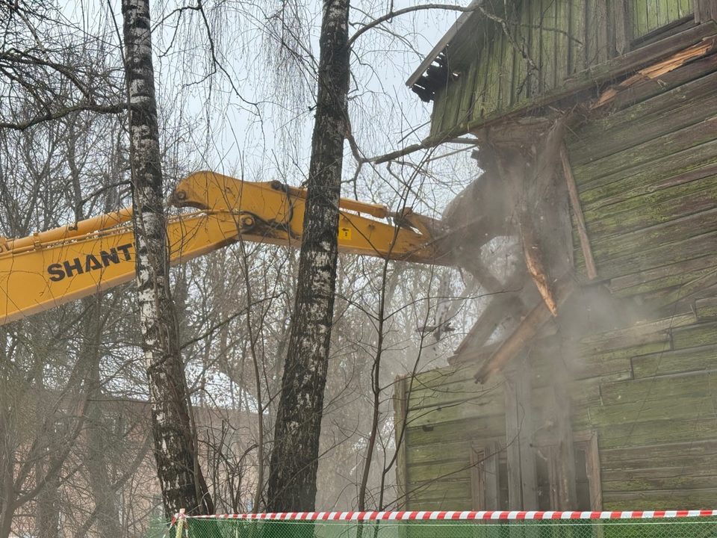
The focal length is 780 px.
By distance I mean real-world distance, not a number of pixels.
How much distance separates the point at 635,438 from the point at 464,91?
5.82 metres

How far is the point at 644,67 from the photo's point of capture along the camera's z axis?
8.12 m

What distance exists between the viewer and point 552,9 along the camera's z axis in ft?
32.2

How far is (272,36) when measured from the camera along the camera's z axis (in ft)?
20.5

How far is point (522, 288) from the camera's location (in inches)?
358

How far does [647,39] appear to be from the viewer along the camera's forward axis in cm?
853

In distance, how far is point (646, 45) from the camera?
8320 millimetres

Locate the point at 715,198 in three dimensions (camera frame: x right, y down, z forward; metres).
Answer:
(3.35, -0.66, 7.30)

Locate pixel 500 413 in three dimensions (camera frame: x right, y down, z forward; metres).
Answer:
(1.62, 1.65, 8.89)

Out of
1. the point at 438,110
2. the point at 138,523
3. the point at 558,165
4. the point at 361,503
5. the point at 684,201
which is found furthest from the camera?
the point at 138,523

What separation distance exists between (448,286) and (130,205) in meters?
5.46

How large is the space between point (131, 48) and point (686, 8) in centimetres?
571

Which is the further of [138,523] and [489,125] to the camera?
[138,523]

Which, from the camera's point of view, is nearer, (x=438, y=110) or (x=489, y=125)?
(x=489, y=125)

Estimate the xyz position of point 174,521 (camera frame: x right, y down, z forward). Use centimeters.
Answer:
(-124, 170, 523)

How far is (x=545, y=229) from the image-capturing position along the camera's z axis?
29.1ft

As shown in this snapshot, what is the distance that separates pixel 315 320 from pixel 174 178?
11.4ft

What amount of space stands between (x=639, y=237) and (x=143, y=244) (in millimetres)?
4935

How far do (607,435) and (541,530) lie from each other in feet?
4.14

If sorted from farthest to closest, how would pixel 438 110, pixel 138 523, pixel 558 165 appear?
pixel 138 523
pixel 438 110
pixel 558 165

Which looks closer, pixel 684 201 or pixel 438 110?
pixel 684 201

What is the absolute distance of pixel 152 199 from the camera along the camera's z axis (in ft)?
19.1

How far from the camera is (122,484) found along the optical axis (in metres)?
14.7
